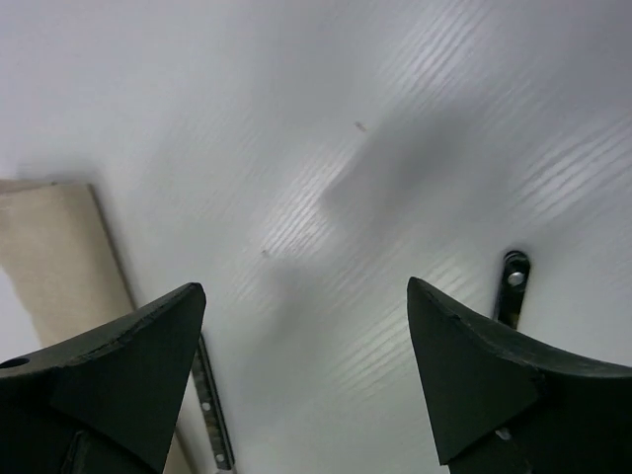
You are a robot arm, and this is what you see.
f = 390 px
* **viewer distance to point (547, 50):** 16.2 cm.
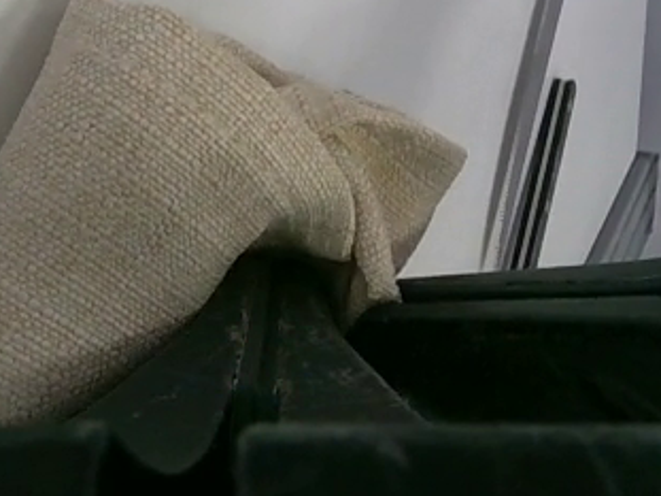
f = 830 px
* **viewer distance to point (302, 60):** 17.7 cm.
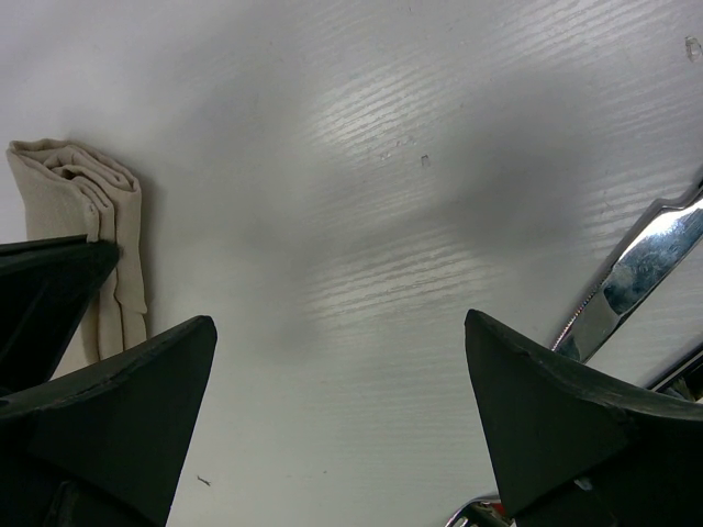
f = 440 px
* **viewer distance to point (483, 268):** 18.5 cm.
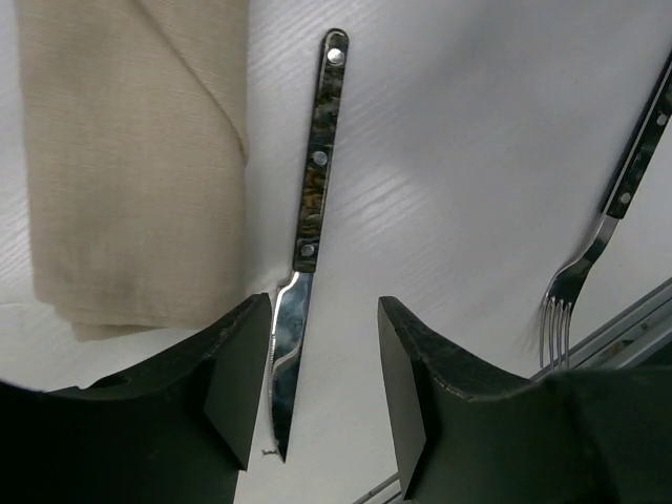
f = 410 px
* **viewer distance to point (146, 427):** 5.6 cm.
